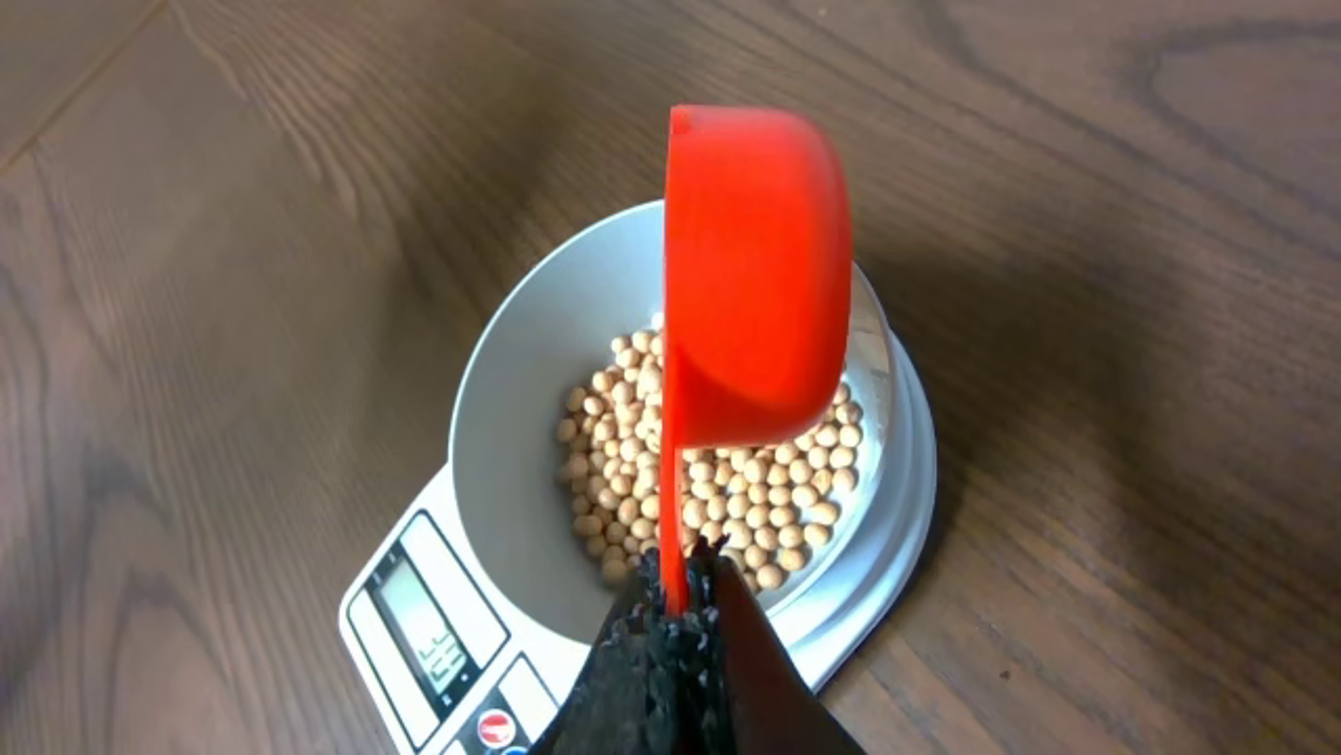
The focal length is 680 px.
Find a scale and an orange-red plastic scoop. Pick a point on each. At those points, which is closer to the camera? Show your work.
Scale: pixel (468, 670), depth: about 23.2 cm
Orange-red plastic scoop: pixel (757, 196), depth: about 9.9 cm
Compare the depths: 9.9 < 23.2
Answer: orange-red plastic scoop
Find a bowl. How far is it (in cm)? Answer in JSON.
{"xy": [583, 300], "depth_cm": 21.1}
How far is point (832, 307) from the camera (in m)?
0.099
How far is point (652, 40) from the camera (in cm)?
35.6
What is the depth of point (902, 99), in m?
0.279
